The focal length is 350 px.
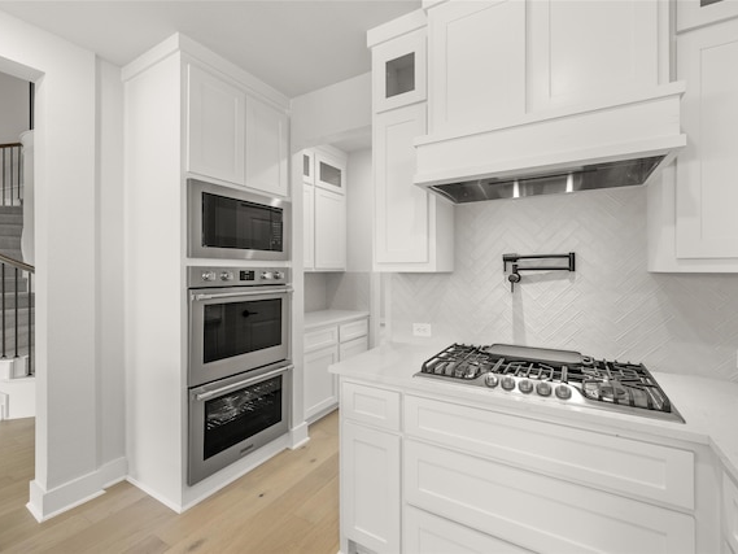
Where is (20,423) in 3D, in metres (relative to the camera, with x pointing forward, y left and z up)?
(3.30, 3.06, -1.29)

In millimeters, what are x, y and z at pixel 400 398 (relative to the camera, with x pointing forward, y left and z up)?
(1551, -142, -537)

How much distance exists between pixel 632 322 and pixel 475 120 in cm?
120

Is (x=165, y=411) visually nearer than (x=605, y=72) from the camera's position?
No

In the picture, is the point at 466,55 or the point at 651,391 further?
the point at 466,55

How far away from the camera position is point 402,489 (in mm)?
1547

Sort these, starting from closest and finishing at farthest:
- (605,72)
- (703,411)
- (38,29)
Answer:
(703,411) < (605,72) < (38,29)

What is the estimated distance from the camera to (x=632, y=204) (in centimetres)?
161

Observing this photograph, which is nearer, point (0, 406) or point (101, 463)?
point (101, 463)

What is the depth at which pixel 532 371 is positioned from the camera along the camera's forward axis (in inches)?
59.4

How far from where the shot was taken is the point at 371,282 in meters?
4.12

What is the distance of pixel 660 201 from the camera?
134 cm

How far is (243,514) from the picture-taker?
6.88ft

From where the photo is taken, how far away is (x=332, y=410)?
355 centimetres

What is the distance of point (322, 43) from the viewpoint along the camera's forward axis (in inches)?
85.9

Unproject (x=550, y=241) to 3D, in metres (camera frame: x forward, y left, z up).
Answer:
(1.80, -0.95, 0.18)

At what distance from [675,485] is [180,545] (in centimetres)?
220

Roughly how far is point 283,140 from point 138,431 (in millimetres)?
2278

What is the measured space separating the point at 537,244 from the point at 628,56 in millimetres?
862

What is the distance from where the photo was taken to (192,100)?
7.11 ft

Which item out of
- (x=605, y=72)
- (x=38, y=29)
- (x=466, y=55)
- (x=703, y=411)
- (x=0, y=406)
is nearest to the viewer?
(x=703, y=411)

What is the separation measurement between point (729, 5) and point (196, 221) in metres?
2.59

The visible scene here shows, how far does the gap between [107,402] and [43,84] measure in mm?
1948
